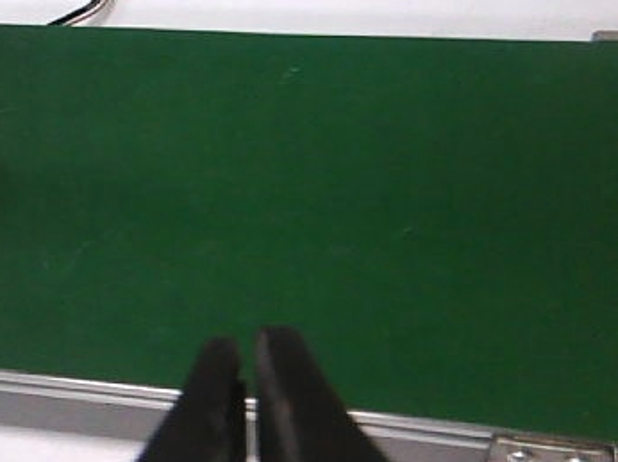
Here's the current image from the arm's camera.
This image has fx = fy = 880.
how far is it the surface at (468,373) to the surface at (445,448)
2.5 cm.

How far off is the surface at (297,66) from the surface at (520,147)?
8.8 cm.

What's the range from the camera to the surface at (445,448)?
28.2 cm.

Give the 3D distance separating the surface at (277,177) and the surface at (56,330).
9.3 cm.

Give me the range from the camera to the surface at (277,177).
31.5 cm.

